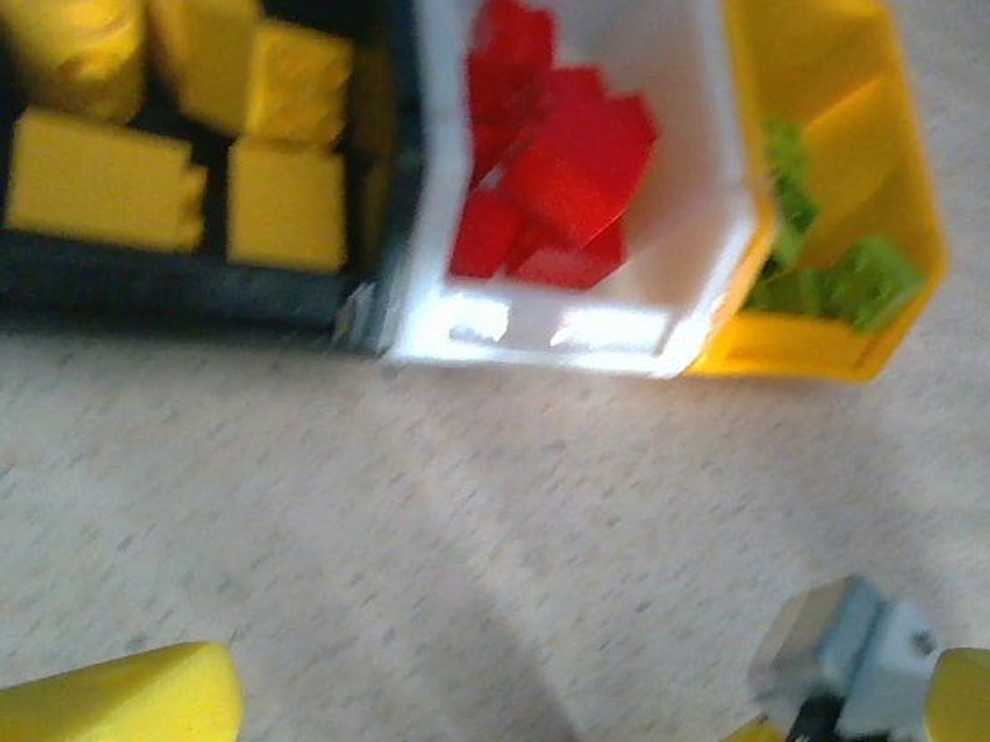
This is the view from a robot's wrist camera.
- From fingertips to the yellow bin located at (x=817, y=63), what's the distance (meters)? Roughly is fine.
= 0.36
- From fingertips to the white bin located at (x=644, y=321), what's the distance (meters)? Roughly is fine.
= 0.19
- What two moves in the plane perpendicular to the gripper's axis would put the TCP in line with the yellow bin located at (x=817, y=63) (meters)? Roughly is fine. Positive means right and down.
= [0.12, -0.08]
